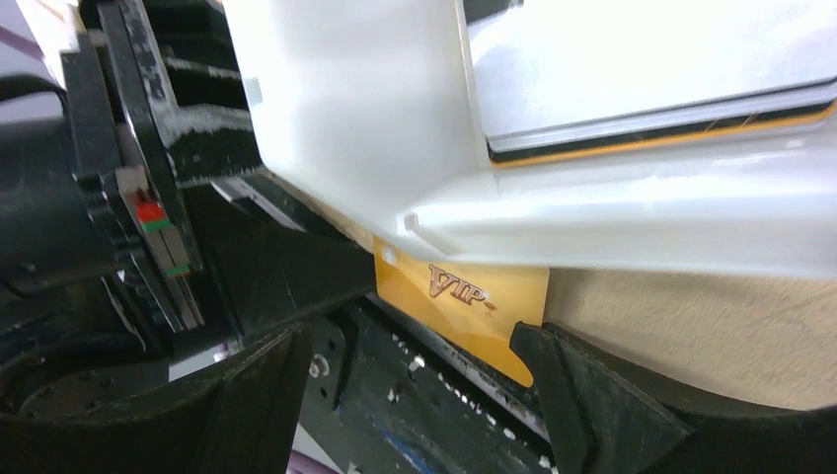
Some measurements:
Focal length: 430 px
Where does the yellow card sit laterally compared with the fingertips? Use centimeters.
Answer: Right 2.0 cm
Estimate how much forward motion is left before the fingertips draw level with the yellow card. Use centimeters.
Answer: 2.5 cm
